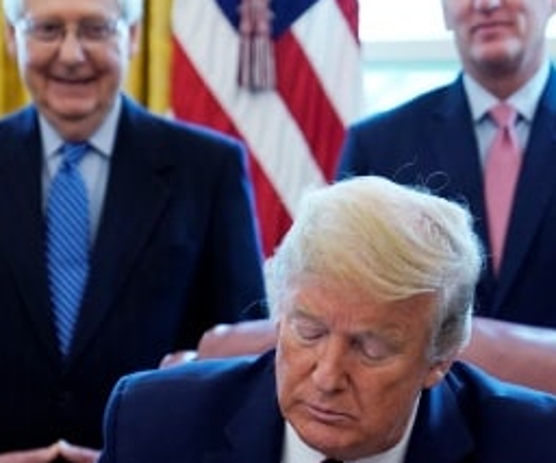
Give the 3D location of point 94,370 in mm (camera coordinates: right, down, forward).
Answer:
(-370, 280, 4319)

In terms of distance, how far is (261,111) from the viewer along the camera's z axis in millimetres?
5709

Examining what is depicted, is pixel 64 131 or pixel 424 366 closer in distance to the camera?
pixel 424 366

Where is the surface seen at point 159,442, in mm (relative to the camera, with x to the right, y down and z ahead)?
(-172, 305, 3094)

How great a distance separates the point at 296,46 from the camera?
5.73 meters

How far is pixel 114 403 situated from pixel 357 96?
2669mm

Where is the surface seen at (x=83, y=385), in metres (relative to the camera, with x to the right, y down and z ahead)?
(-0.39, 0.31, 4.33)

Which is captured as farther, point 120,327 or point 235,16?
point 235,16

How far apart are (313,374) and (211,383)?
0.30m

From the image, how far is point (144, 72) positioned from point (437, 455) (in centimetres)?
303

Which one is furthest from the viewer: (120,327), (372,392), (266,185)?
(266,185)

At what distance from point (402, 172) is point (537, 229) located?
12.9 inches

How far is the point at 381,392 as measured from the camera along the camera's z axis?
2902mm

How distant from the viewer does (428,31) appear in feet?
20.2

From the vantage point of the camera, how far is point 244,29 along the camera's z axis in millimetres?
5679

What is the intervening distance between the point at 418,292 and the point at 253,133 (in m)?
2.86

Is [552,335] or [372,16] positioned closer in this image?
[552,335]

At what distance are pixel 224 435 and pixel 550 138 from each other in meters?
1.68

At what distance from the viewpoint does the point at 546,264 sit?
173 inches

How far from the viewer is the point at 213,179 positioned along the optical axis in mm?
4492

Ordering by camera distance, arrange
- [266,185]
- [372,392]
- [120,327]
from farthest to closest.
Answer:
[266,185], [120,327], [372,392]

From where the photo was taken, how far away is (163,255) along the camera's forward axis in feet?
14.3

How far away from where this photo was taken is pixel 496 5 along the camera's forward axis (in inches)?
182
